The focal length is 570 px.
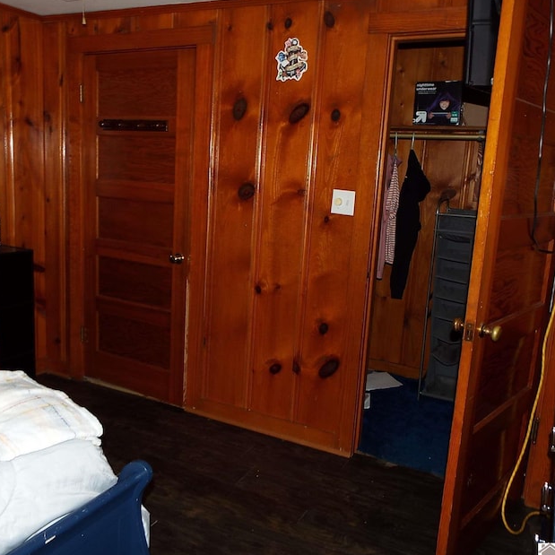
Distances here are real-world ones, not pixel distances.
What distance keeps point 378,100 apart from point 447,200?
56.0 inches

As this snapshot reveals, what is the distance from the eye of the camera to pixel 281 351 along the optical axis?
3051 mm

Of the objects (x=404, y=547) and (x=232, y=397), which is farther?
(x=232, y=397)

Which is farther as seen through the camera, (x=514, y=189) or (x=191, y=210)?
(x=191, y=210)

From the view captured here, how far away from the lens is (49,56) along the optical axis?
11.5 ft

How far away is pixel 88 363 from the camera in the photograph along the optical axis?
3720 mm

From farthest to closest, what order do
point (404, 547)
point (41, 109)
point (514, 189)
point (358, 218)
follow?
point (41, 109) → point (358, 218) → point (404, 547) → point (514, 189)

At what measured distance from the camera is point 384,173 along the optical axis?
2.71 meters

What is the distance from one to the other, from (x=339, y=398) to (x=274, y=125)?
1443 millimetres

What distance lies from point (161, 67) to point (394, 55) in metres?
1.31

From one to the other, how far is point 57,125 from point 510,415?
9.95ft

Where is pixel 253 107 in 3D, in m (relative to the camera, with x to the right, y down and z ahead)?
(-0.13, -0.88, 2.95)

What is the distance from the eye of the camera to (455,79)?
379 cm

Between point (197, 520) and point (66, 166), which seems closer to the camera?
point (197, 520)

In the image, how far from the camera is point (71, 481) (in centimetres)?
144

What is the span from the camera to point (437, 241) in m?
3.60

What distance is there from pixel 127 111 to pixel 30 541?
8.62 ft

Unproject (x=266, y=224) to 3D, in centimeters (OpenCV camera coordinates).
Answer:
(-6, -28, 300)

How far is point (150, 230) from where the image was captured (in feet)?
11.1

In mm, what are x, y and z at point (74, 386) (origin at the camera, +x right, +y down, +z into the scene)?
(-1290, 696, 3623)

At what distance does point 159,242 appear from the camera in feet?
11.0

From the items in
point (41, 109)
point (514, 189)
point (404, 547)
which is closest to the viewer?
point (514, 189)

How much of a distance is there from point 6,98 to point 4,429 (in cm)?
267
